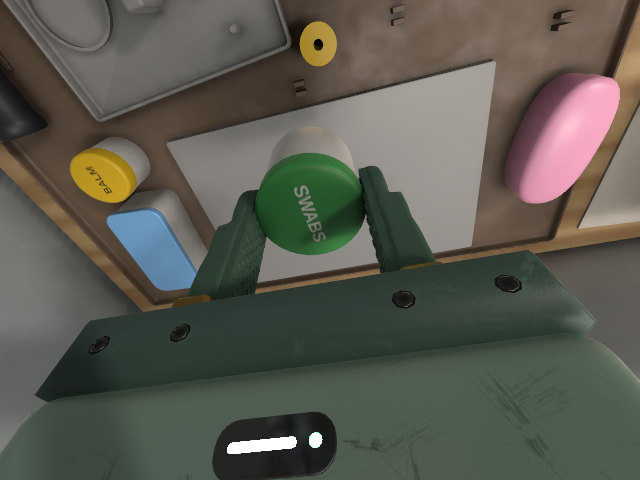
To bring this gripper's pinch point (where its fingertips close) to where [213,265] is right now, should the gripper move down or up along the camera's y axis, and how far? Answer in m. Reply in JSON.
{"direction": "down", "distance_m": 0.033}

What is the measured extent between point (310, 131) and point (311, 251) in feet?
0.209

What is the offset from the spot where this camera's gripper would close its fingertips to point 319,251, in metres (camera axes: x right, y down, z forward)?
(0.004, 0.030, -0.004)

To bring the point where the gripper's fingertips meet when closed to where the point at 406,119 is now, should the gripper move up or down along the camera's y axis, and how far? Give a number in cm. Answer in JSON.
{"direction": "up", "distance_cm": 9.2}

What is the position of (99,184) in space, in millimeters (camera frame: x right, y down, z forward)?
(-210, -53, 271)

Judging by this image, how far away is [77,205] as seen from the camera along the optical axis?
13.45 inches

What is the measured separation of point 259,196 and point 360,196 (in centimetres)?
4.5

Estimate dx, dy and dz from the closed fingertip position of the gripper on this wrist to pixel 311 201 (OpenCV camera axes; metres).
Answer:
(0.001, 0.006, -0.023)

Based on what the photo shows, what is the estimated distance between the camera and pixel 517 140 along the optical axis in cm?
28.5

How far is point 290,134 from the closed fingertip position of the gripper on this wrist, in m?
0.036

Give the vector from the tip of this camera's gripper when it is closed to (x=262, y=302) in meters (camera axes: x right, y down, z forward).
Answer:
(-0.009, 0.038, -0.084)

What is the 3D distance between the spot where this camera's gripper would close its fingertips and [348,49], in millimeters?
173

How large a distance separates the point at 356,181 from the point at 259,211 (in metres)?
0.046

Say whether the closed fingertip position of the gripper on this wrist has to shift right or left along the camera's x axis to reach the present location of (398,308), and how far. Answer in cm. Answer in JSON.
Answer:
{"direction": "right", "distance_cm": 2.0}

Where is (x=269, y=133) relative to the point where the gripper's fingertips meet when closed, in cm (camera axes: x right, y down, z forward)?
(-4.5, -8.1, 12.9)

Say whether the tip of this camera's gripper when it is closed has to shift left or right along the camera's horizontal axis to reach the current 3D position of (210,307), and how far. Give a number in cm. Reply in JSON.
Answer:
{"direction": "left", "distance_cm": 2.2}

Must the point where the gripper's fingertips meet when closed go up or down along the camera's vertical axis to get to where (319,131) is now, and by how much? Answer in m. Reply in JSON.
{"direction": "up", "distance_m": 0.034}

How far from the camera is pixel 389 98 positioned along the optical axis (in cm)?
26.1

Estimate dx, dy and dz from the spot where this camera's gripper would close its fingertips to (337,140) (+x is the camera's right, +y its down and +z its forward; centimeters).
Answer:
(1.4, -3.0, 0.3)

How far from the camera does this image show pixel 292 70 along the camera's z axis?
256 mm
